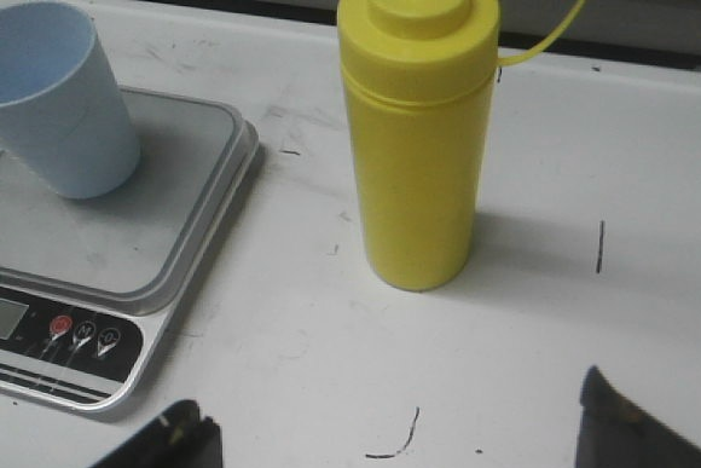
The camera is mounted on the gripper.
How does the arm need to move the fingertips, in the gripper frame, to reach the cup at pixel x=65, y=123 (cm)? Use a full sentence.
Relative to the jaws and in their own frame, the cup at pixel x=65, y=123 is 15.5 cm to the left, 3.8 cm up and 19.3 cm forward.

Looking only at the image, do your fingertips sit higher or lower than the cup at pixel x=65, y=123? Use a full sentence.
In the image, the fingertips appear lower than the cup at pixel x=65, y=123.

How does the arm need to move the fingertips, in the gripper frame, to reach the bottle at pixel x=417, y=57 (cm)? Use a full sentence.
Relative to the jaws and in their own frame, the bottle is 0.8 cm to the right, 6.9 cm up and 12.3 cm forward.

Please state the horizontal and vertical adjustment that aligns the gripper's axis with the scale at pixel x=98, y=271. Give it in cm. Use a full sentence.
To line the gripper up with the scale at pixel x=98, y=271 in its own frame, it should move 15.5 cm to the left and 3.8 cm down.

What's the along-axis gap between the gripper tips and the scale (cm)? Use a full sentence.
The scale lies ahead of the gripper tips, along the gripper axis, by 20.0 cm.

